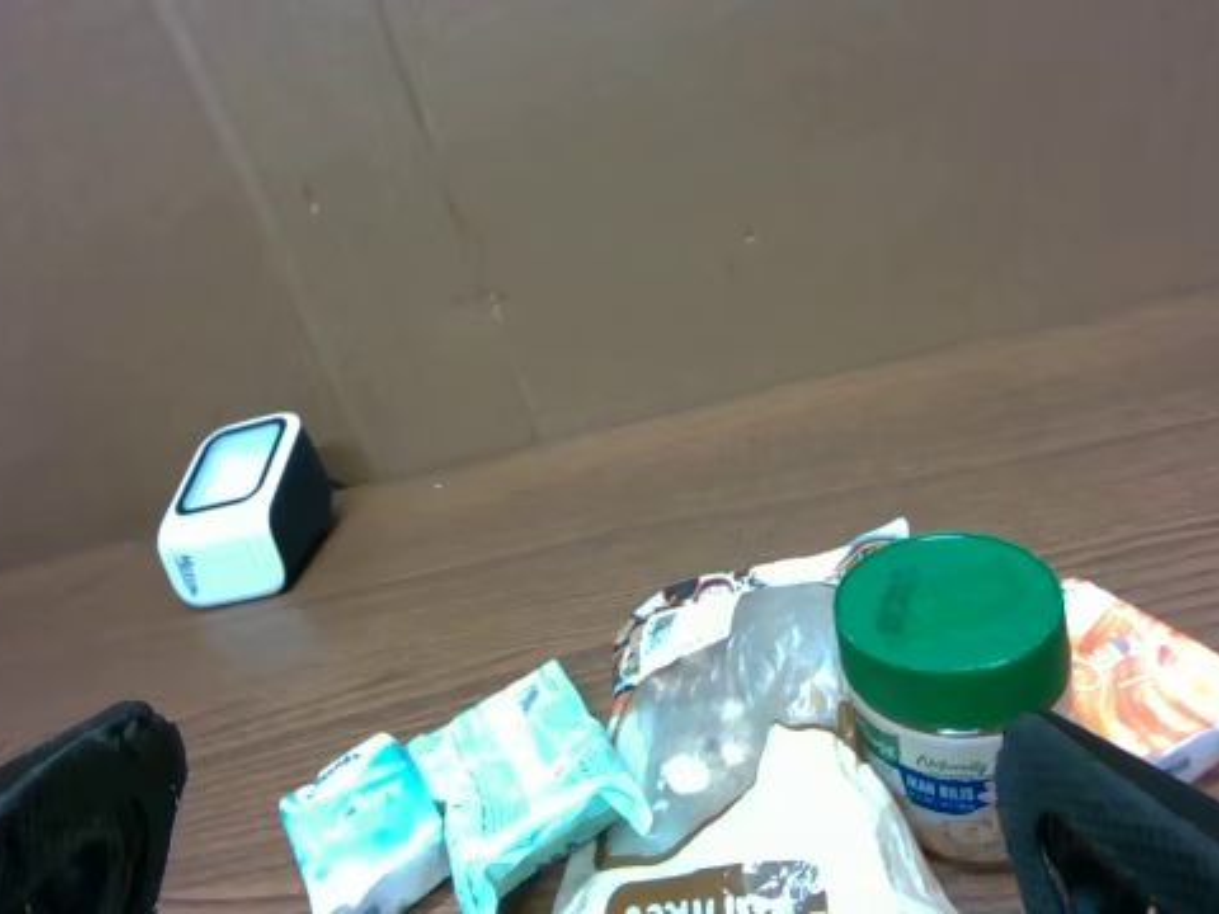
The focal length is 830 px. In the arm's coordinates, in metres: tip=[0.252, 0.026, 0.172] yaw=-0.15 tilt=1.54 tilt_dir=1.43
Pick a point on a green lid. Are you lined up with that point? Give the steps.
Green lid: pixel (953, 635)
Going straight down, the gripper lands: below the image
Gap right in the image ≈ 0.071 m
Gap up in the image ≈ 0.116 m
Image right, in the arm's axes = (cos(yaw), sin(yaw)) = (cos(-0.15), sin(-0.15)) = (0.989, -0.149)
Image up, in the arm's axes = (-sin(yaw), cos(yaw)) = (0.149, 0.989)
Move = gap right × image right + gap up × image up = 0.071 × (0.989, -0.149) + 0.116 × (0.149, 0.989) = (0.088, 0.104) m
New position = tip + move = (0.252, 0.026) + (0.088, 0.104) = (0.340, 0.130) m
Distance to move = √(0.088² + 0.104²) = 0.136 m
Lined up (within 0.02 m)? 0.136 ≥ 0.02, so no
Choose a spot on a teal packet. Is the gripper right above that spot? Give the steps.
Teal packet: pixel (524, 770)
Going straight down, the gripper lands: below the image
Gap right in the image ≈ -0.082 m
Gap up in the image ≈ 0.159 m
Image right, in the arm's axes = (cos(yaw), sin(yaw)) = (cos(-0.15), sin(-0.15)) = (0.989, -0.149)
Image up, in the arm's axes = (-sin(yaw), cos(yaw)) = (0.149, 0.989)
Move = gap right × image right + gap up × image up = -0.082 × (0.989, -0.149) + 0.159 × (0.149, 0.989) = (-0.057, 0.169) m
New position = tip + move = (0.252, 0.026) + (-0.057, 0.169) = (0.195, 0.195) m
Distance to move = √((-0.057)² + 0.169²) = 0.178 m
Lined up (within 0.02 m)? 0.178 ≥ 0.02, so no
